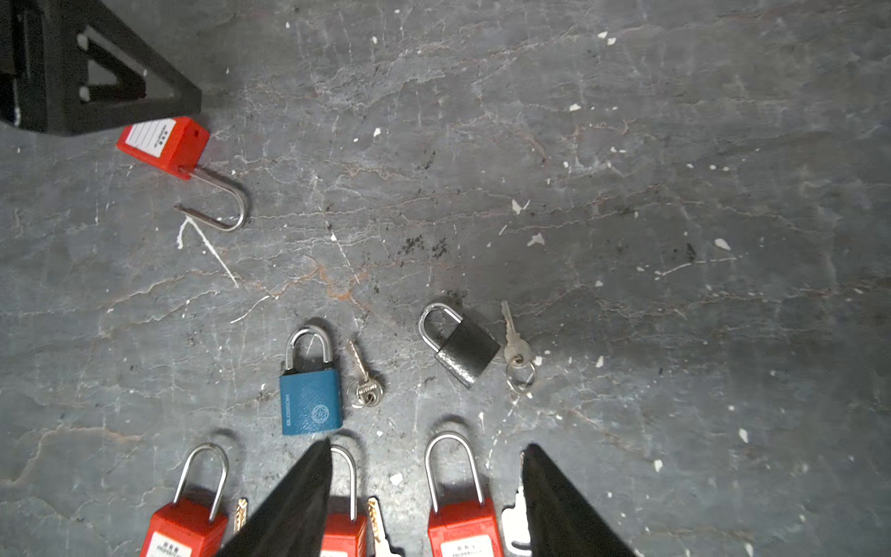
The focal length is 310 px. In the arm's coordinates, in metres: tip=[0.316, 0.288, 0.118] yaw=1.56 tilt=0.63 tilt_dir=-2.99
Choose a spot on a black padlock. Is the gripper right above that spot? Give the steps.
Black padlock: at (468, 351)
Spot straight below the gripper: (443, 390)
Offset right in the picture ≈ 0.016 m
Offset up in the picture ≈ 0.024 m
Picture right, in the arm's axes = (cos(yaw), sin(yaw)) = (cos(1.56), sin(1.56)) = (0.011, 1.000)
Picture up, in the arm's axes = (-sin(yaw), cos(yaw)) = (-1.000, 0.011)
Move = offset right · picture right + offset up · picture up = 0.016 · (0.011, 1.000) + 0.024 · (-1.000, 0.011) = (-0.024, 0.016) m
New position = tip + move = (0.316, 0.288) + (-0.024, 0.016) = (0.292, 0.304) m
Length of the move = √((-0.024)² + 0.016²) = 0.029 m
Lined up (within 0.02 m)? 0.029 ≥ 0.02, so no
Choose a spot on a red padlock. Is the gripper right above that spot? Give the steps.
Red padlock: at (462, 525)
Spot straight below the gripper: (443, 390)
Offset right in the picture ≈ 0.011 m
Offset up in the picture ≈ -0.063 m
Picture right, in the arm's axes = (cos(yaw), sin(yaw)) = (cos(1.56), sin(1.56)) = (0.011, 1.000)
Picture up, in the arm's axes = (-sin(yaw), cos(yaw)) = (-1.000, 0.011)
Move = offset right · picture right + offset up · picture up = 0.011 · (0.011, 1.000) + (-0.063) · (-1.000, 0.011) = (0.063, 0.010) m
New position = tip + move = (0.316, 0.288) + (0.063, 0.010) = (0.379, 0.298) m
Length of the move = √(0.063² + 0.010²) = 0.064 m
Lined up (within 0.02 m)? 0.064 ≥ 0.02, so no
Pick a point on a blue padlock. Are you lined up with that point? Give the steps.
Blue padlock: at (311, 389)
Spot straight below the gripper: (443, 390)
Offset right in the picture ≈ -0.082 m
Offset up in the picture ≈ 0.002 m
Picture right, in the arm's axes = (cos(yaw), sin(yaw)) = (cos(1.56), sin(1.56)) = (0.011, 1.000)
Picture up, in the arm's axes = (-sin(yaw), cos(yaw)) = (-1.000, 0.011)
Move = offset right · picture right + offset up · picture up = -0.082 · (0.011, 1.000) + 0.002 · (-1.000, 0.011) = (-0.003, -0.082) m
New position = tip + move = (0.316, 0.288) + (-0.003, -0.082) = (0.313, 0.206) m
Length of the move = √((-0.003)² + (-0.082)²) = 0.082 m
Lined up (within 0.02 m)? 0.082 ≥ 0.02, so no
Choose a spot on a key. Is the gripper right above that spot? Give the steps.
Key: at (372, 505)
Spot straight below the gripper: (443, 390)
Offset right in the picture ≈ -0.045 m
Offset up in the picture ≈ -0.065 m
Picture right, in the arm's axes = (cos(yaw), sin(yaw)) = (cos(1.56), sin(1.56)) = (0.011, 1.000)
Picture up, in the arm's axes = (-sin(yaw), cos(yaw)) = (-1.000, 0.011)
Move = offset right · picture right + offset up · picture up = -0.045 · (0.011, 1.000) + (-0.065) · (-1.000, 0.011) = (0.065, -0.046) m
New position = tip + move = (0.316, 0.288) + (0.065, -0.046) = (0.381, 0.242) m
Length of the move = √(0.065² + (-0.046)²) = 0.080 m
Lined up (within 0.02 m)? 0.080 ≥ 0.02, so no
